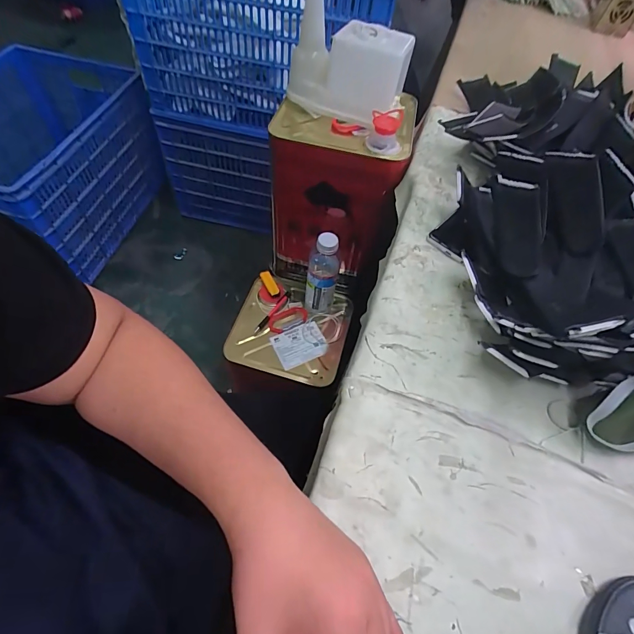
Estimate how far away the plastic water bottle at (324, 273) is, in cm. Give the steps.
Edges: (329, 231), (317, 313)
Actual span ≈ 17.4 cm
Apparent span = √((329 − 317)² + (313 − 231)²) = 83 px
Focal length ≈ 370 px
Depth = focal length × actual span ÷ apparent span = 370 × 17.4 ÷ 83 = 77.6 cm
